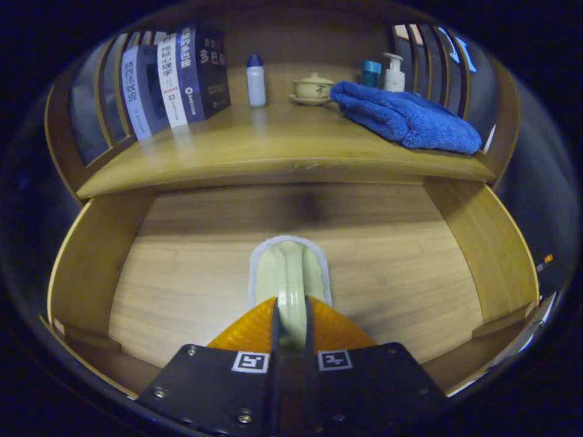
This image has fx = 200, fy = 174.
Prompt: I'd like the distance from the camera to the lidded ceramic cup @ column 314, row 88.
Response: 0.277 m

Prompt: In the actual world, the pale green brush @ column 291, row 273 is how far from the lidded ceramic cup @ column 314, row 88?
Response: 0.342 m

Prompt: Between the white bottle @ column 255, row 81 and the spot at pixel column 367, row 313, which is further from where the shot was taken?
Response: The white bottle @ column 255, row 81

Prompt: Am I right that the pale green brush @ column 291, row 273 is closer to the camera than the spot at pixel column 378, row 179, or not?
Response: Yes

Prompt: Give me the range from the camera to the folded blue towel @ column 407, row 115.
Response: 0.145 m

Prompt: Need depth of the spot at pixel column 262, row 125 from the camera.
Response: 0.227 m

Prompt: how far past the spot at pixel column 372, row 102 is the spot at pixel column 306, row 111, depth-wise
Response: 0.111 m

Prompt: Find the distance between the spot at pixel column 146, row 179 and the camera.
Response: 0.149 m

